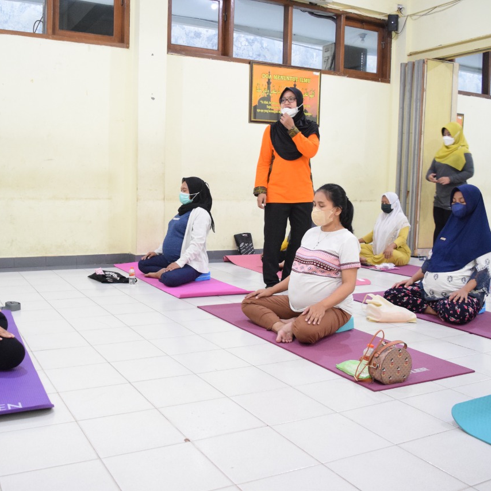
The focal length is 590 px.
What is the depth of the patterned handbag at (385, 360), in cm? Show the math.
Opposite edges: (363, 350), (409, 375)
Real span ≈ 24.3 cm
Apparent span = √((409 - 363)² + (375 - 350)²) = 52 px
Depth = focal length × real span / apparent span = 590 × 24.3 / 52 = 275.7 cm
